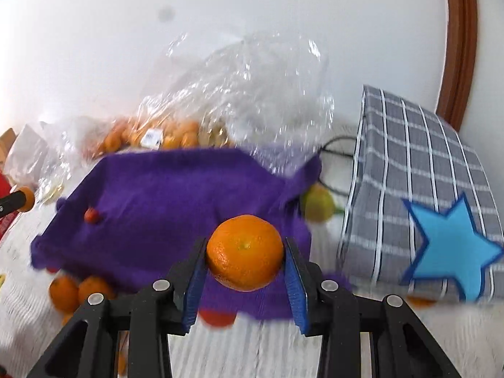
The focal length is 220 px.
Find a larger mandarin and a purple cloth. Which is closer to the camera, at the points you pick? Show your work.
Larger mandarin: pixel (244, 252), depth ≈ 10.0 cm
Purple cloth: pixel (168, 201), depth ≈ 28.7 cm
Depths: 10.0 < 28.7
Answer: larger mandarin
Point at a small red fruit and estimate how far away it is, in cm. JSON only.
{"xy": [91, 215], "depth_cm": 25.7}
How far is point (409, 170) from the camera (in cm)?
23.6
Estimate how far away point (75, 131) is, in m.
0.360
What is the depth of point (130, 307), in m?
0.066
